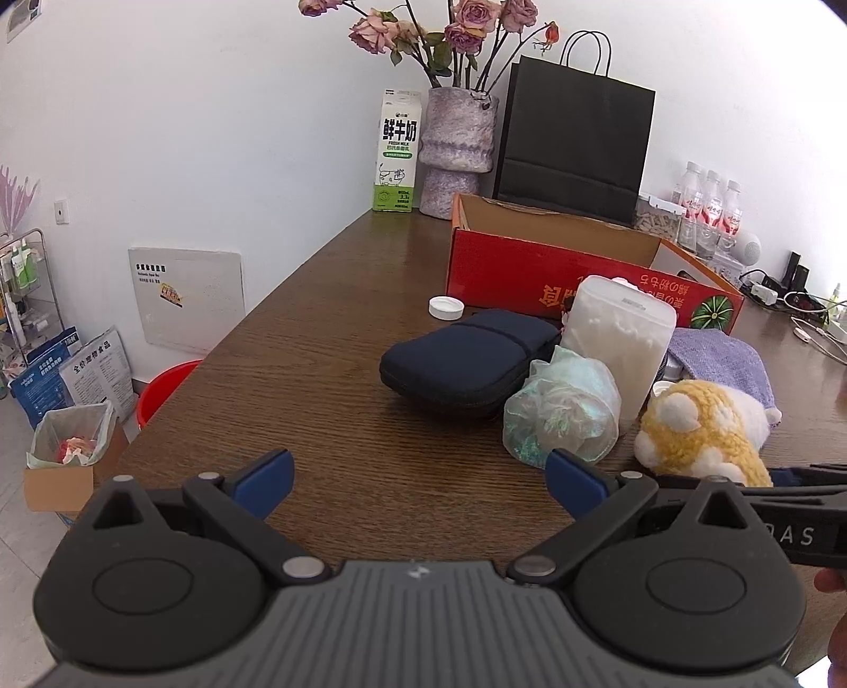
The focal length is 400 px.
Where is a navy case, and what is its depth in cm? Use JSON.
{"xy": [466, 360], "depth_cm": 21.7}
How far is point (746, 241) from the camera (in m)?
0.630
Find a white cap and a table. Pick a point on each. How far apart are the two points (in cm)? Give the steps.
White cap: at (446, 307), depth ≈ 33.6 cm
Table: at (329, 297), depth ≈ 35.5 cm
Gap in the image plane ≈ 10.7 cm
Depth gap = 35.5 − 33.6 = 1.9 cm
Straight-line distance = √(gap in the image plane² + depth gap²) = √(10.7² + 1.9²) = 10.9 cm
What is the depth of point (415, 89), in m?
0.654
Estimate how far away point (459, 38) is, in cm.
44.0
